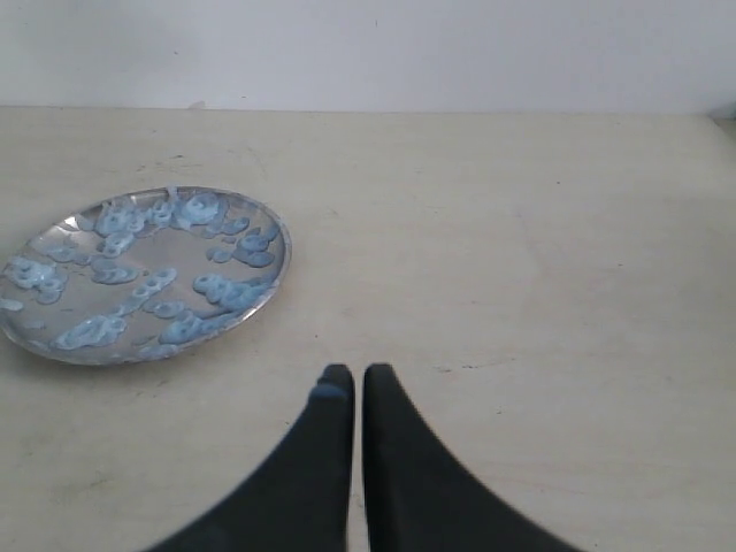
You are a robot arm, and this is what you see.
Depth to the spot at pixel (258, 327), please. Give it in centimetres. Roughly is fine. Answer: about 37 centimetres
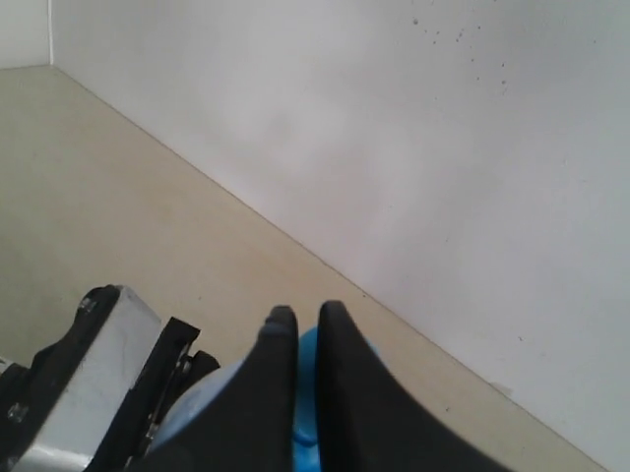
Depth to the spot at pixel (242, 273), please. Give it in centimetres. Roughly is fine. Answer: about 49 centimetres
